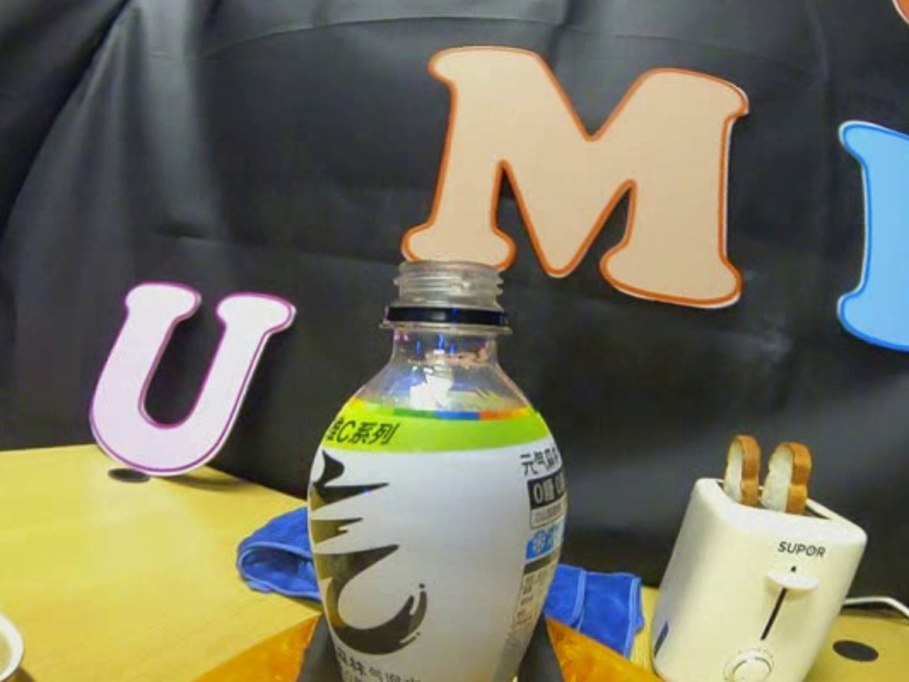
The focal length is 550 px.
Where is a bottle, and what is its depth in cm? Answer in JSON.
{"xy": [439, 470], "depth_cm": 10.9}
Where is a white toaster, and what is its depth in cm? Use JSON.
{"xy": [757, 576], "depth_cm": 31.7}
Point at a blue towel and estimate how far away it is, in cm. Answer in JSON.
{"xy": [592, 602], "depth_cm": 46.8}
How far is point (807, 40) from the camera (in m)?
0.458
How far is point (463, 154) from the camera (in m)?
0.567
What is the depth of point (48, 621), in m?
0.281
